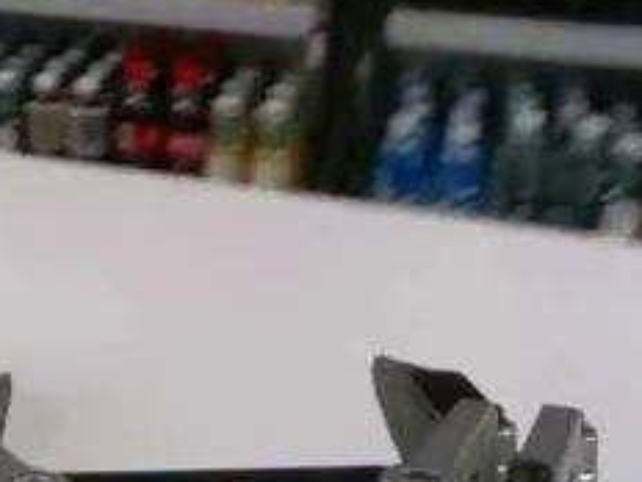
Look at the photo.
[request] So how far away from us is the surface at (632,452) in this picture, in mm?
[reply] 415 millimeters, roughly.
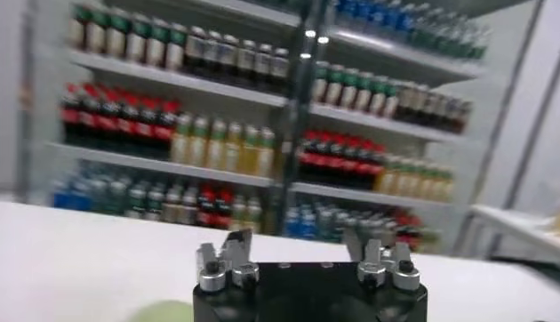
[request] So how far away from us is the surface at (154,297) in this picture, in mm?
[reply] 370 millimeters, roughly.
